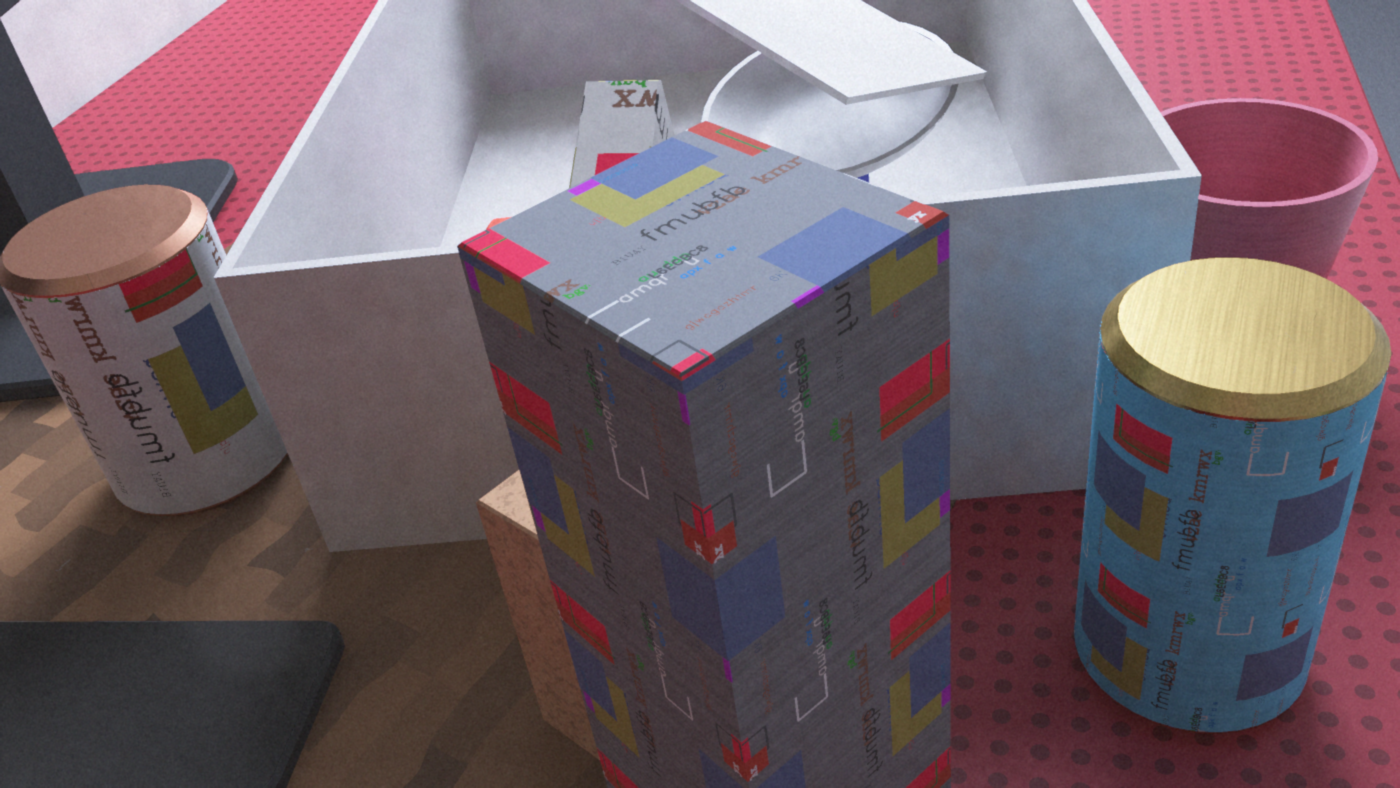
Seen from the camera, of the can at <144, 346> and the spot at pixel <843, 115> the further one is the spot at pixel <843, 115>.
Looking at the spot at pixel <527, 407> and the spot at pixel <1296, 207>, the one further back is the spot at pixel <1296, 207>.
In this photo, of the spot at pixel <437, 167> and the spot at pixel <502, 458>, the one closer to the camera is the spot at pixel <502, 458>.
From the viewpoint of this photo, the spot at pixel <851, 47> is 509 millimetres away.
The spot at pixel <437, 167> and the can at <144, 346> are 229 millimetres apart.
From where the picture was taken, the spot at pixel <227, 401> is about 469 millimetres away.
